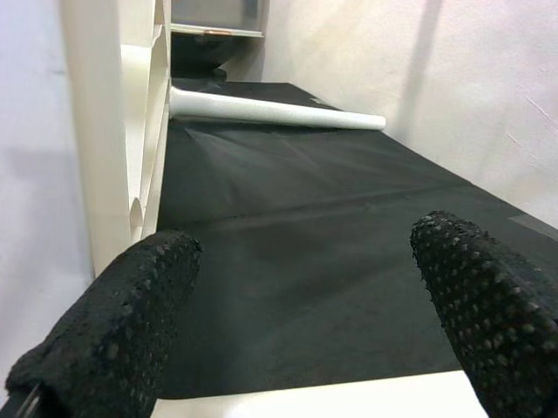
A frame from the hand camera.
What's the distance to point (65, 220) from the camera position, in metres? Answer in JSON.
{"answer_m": 0.107}
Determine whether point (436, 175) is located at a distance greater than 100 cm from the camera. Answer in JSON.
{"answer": false}
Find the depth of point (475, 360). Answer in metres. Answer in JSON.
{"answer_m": 0.072}
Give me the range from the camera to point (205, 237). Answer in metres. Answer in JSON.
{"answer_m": 0.313}
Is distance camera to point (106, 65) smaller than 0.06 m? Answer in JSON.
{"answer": false}
